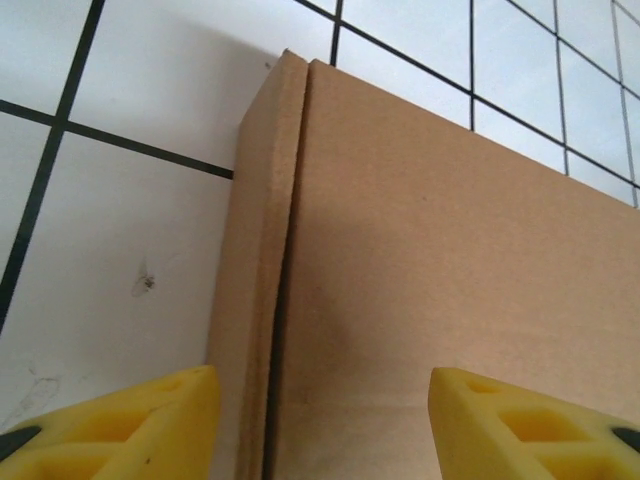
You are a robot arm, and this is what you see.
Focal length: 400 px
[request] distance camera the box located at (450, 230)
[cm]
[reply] 14 cm
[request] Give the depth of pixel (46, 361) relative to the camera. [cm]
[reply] 12 cm
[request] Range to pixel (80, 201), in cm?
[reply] 13 cm
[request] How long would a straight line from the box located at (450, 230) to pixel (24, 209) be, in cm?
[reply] 14 cm
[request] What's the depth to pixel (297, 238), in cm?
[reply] 11 cm
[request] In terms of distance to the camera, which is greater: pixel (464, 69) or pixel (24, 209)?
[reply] pixel (464, 69)
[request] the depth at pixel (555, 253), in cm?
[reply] 16 cm
